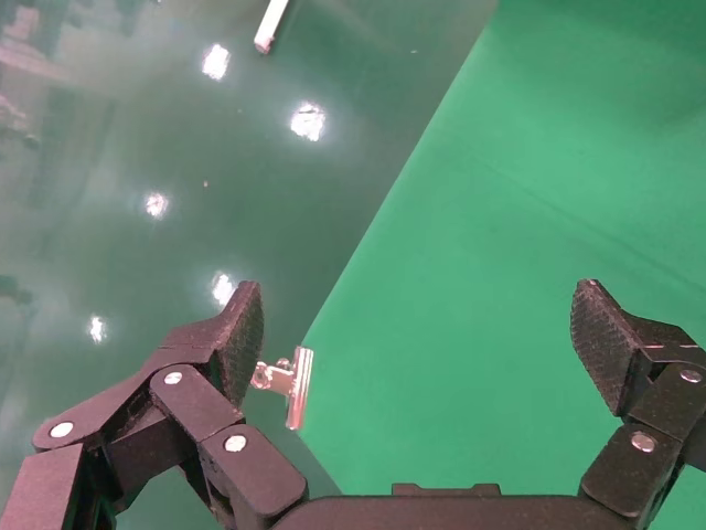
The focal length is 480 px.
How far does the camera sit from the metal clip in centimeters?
48.1
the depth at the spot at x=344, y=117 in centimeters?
45.5
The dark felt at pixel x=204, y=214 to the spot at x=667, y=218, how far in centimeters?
not in the image
